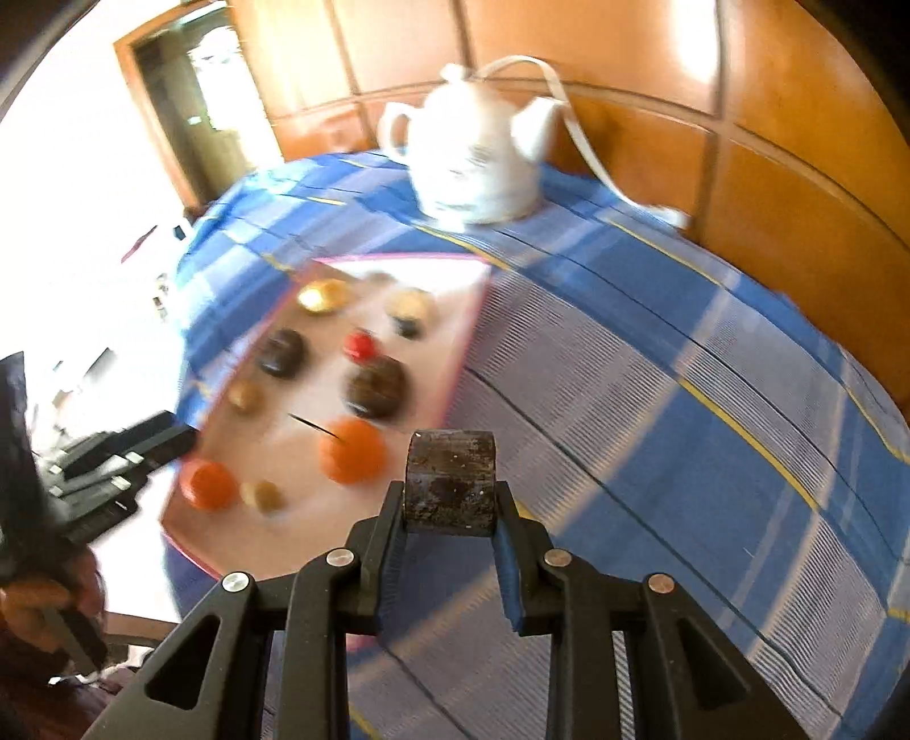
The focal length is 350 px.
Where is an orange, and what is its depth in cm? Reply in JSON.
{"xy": [355, 458], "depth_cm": 19.2}
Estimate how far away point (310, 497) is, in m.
0.21
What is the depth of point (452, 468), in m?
0.10
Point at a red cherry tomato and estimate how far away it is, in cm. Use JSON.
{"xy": [362, 348], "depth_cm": 25.6}
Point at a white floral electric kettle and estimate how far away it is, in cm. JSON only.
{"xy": [472, 155], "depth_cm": 29.2}
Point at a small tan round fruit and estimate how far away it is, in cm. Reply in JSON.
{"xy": [260, 494], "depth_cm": 19.8}
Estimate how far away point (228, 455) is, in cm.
24.4
